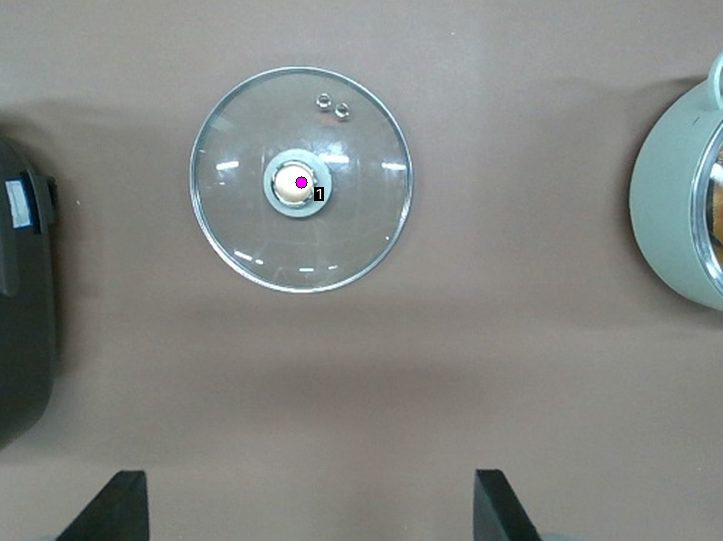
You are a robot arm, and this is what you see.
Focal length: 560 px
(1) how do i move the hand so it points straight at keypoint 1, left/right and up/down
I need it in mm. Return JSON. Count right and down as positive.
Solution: {"right_mm": -36, "down_mm": -117}
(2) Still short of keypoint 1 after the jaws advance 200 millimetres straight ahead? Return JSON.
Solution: {"value": true}
